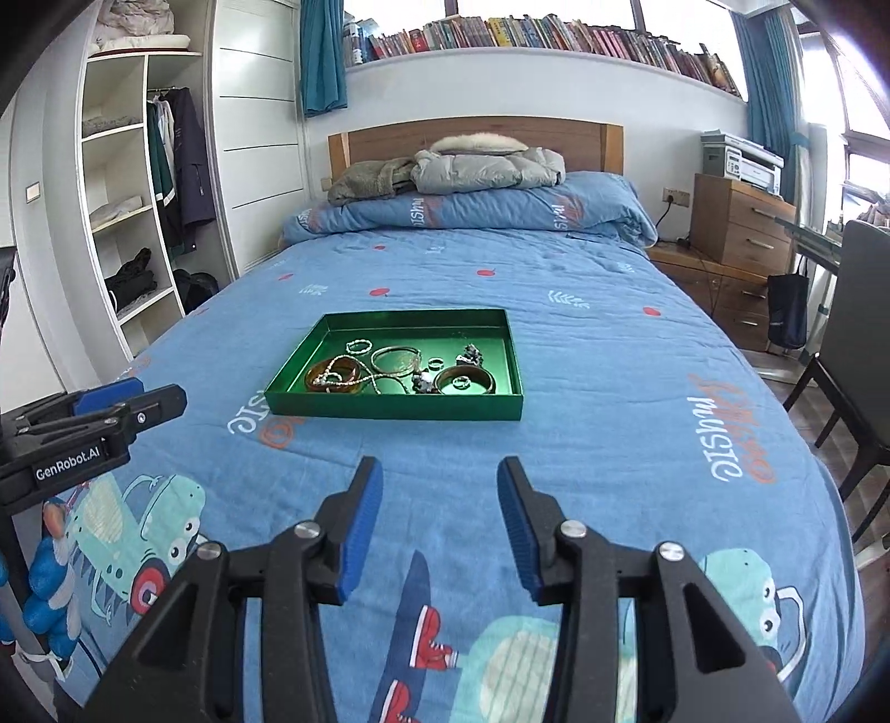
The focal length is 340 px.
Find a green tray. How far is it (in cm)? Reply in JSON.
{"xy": [440, 332], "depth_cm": 53.1}
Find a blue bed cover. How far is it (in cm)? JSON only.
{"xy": [650, 427], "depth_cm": 33.1}
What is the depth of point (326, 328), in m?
0.552
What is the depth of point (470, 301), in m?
0.639
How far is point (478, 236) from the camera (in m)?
1.099
